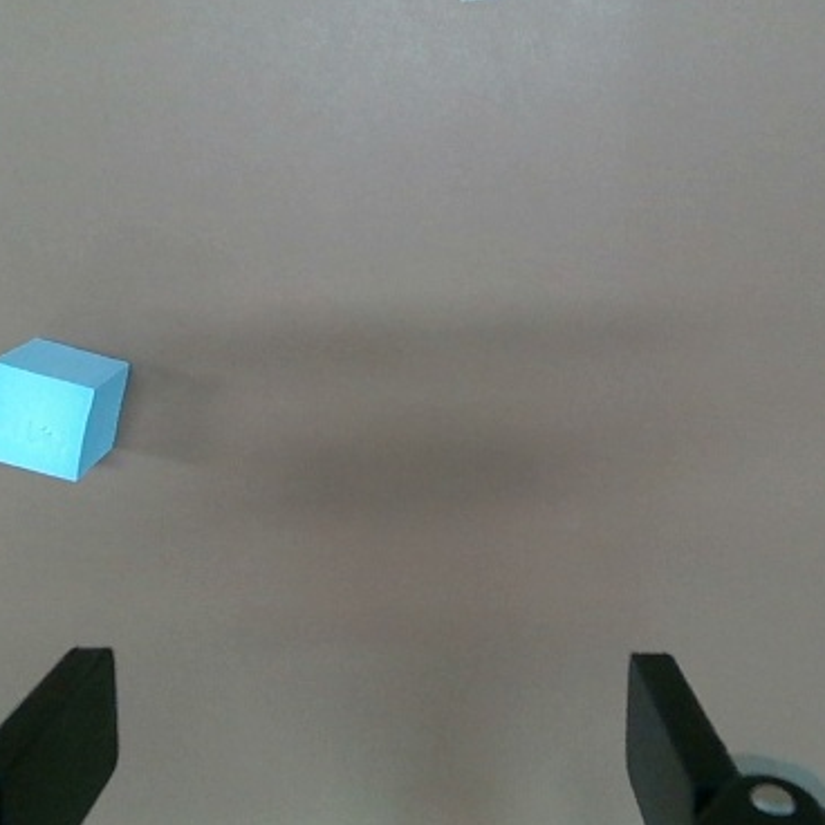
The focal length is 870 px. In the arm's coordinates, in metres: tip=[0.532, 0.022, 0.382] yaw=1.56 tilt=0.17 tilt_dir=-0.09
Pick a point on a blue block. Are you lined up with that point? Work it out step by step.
Blue block: at (52, 393)
Where the gripper would land: (421, 284)
Error right in the picture: about -0.213 m
Error up in the picture: about -0.047 m
Picture right, in the arm's axes = (cos(yaw), sin(yaw)) = (cos(1.56), sin(1.56)) = (0.011, 1.000)
Picture up, in the arm's axes = (-sin(yaw), cos(yaw)) = (-1.000, 0.011)
Move = error right * picture right + error up * picture up = -0.213 * (0.011, 1.000) + (-0.047) * (-1.000, 0.011) = (0.045, -0.214) m
Target = tip + move = (0.532, 0.022) + (0.045, -0.214) = (0.577, -0.192) m
Distance to move = sqrt(0.045^2 + (-0.214)^2) = 0.219 m
Lined up (within 0.02 m)? 0.219 >= 0.02, so no
